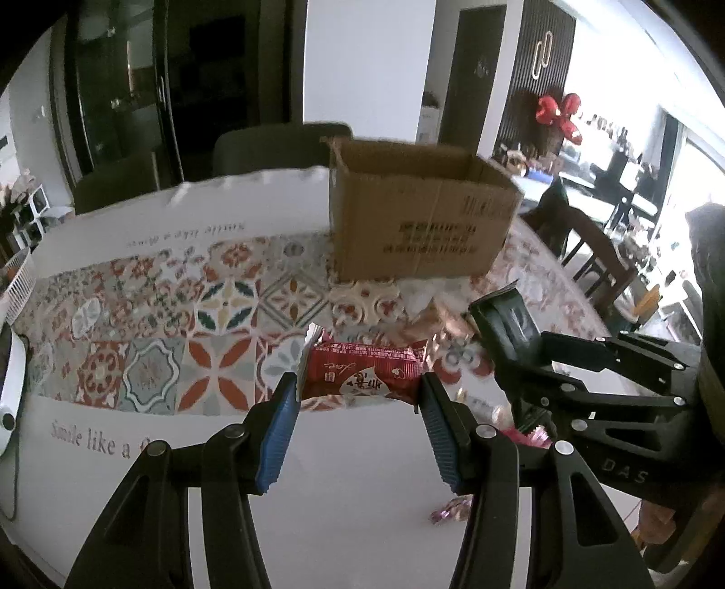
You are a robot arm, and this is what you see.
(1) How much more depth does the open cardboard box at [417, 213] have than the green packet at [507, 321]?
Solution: about 14.3 cm
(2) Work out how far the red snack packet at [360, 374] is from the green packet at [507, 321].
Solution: about 9.8 cm
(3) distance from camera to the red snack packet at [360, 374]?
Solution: about 11.1 cm
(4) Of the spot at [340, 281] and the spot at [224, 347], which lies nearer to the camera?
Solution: the spot at [224, 347]
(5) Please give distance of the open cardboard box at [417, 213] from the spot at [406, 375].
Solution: about 22.9 cm
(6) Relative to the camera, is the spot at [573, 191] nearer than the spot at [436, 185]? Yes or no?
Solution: no
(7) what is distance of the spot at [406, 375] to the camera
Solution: about 11.2 cm
